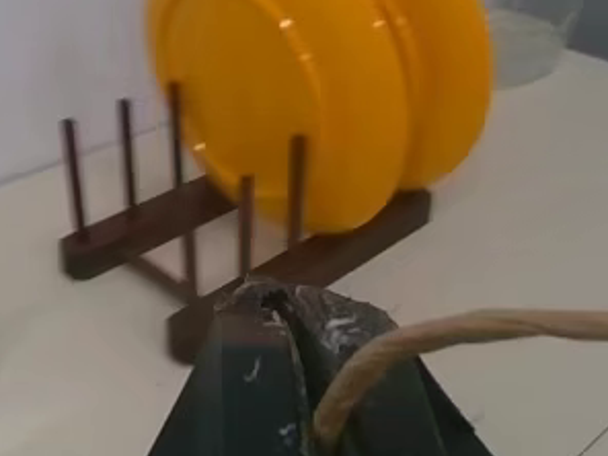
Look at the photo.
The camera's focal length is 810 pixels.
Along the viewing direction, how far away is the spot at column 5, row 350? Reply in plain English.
The spot at column 5, row 350 appears at a camera distance of 408 millimetres.
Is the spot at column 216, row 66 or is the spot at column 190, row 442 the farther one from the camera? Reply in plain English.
Between the spot at column 216, row 66 and the spot at column 190, row 442, the object deeper in the scene is the spot at column 216, row 66.
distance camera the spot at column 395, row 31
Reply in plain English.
The range from the camera to the spot at column 395, row 31 is 432 millimetres.
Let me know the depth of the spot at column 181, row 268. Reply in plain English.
The camera sees the spot at column 181, row 268 at a depth of 471 millimetres.
